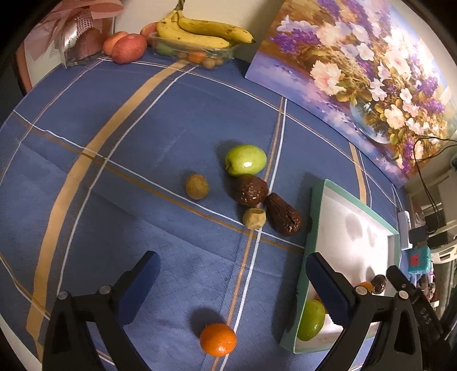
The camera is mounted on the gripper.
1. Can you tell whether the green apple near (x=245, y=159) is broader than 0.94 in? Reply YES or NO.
YES
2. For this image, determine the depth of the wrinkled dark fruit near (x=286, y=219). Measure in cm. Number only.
18.6
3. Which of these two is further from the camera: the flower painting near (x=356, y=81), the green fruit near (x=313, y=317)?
flower painting
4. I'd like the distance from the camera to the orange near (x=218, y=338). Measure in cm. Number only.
12.1
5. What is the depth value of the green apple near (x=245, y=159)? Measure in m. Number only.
0.187
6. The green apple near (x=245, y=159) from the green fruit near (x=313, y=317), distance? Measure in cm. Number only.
19.3
